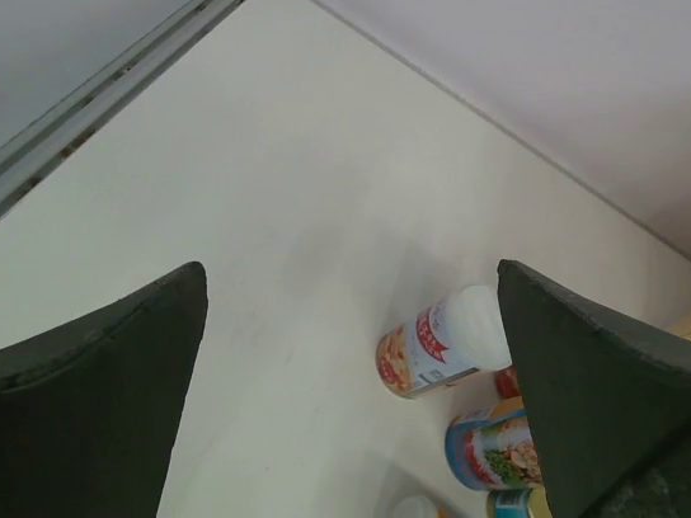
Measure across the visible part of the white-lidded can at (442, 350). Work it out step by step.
True size ≈ 5.8 cm
Opposite edges: (429, 308), (453, 383)
Apparent size = √((453 - 429)² + (383 - 308)²) = 79 px
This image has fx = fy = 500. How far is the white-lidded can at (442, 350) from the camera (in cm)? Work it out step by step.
Distance = focal length · true size / apparent size = 500 · 5.8 / 79 = 36.7 cm
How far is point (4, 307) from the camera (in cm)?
34.4
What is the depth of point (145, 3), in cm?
50.6
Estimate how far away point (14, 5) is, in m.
0.351
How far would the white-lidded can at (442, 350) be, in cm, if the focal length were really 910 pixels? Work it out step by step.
Distance = focal length · true size / apparent size = 910 · 5.8 / 79 = 66.8 cm
